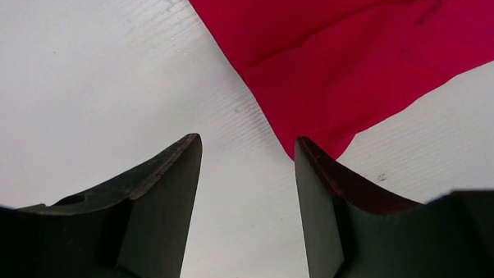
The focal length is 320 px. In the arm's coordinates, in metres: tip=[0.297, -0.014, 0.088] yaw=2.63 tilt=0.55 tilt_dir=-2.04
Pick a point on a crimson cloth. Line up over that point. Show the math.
Crimson cloth: at (345, 9)
Where the gripper would land: (253, 98)
Gap right in the picture ≈ 0.055 m
Gap up in the picture ≈ 0.057 m
Picture right, in the arm's axes = (cos(yaw), sin(yaw)) = (cos(2.63), sin(2.63)) = (-0.872, 0.490)
Picture up, in the arm's axes = (-sin(yaw), cos(yaw)) = (-0.490, -0.872)
Move = gap right × picture right + gap up × picture up = 0.055 × (-0.872, 0.490) + 0.057 × (-0.490, -0.872) = (-0.076, -0.023) m
Goal = tip + move = (0.297, -0.014) + (-0.076, -0.023) = (0.221, -0.037) m
Distance to move = √((-0.076)² + (-0.023)²) = 0.079 m
Lined up before moving (within 0.02 m)? 0.079 ≥ 0.02, so no
